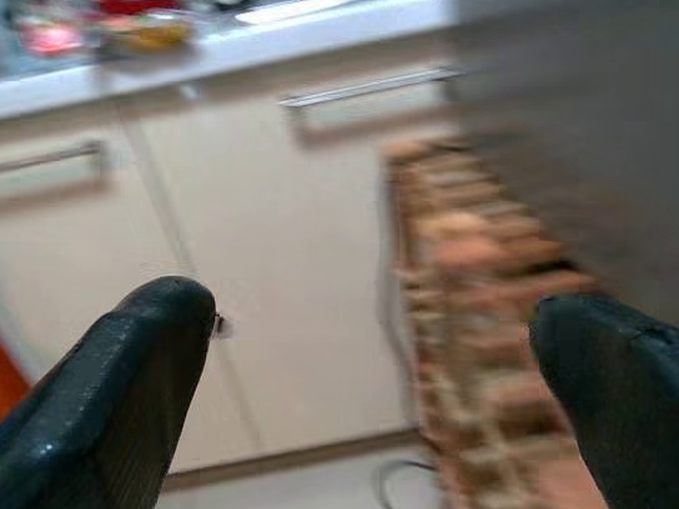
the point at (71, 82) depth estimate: 23 in
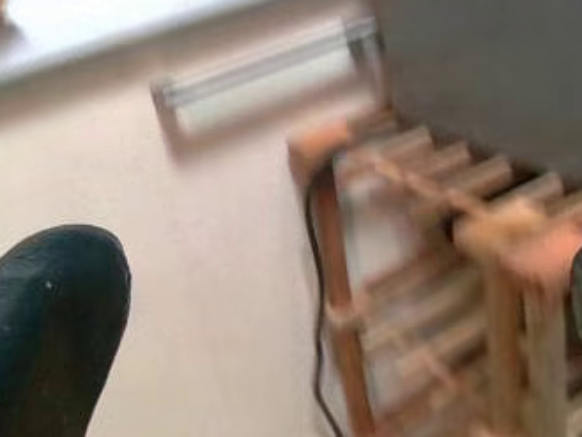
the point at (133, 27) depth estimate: 20 in
